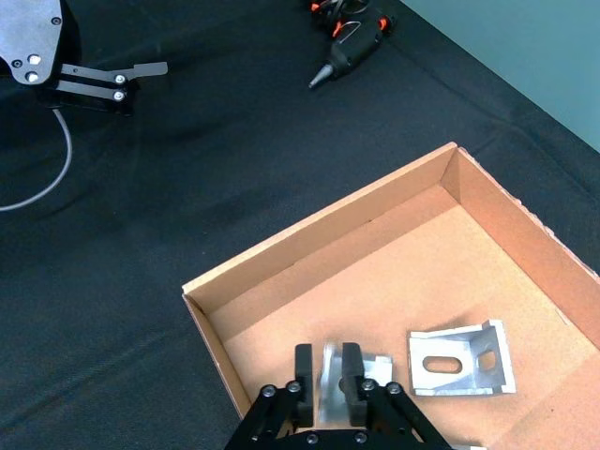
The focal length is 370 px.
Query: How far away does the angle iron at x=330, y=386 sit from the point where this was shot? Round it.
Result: approximately 18 cm
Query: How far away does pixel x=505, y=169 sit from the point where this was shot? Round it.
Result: approximately 29 cm
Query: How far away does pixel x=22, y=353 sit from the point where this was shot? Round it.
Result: approximately 23 cm
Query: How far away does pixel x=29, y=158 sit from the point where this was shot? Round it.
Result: approximately 30 cm
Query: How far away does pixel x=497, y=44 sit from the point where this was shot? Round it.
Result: approximately 33 cm
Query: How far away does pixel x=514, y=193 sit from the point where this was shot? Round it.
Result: approximately 28 cm
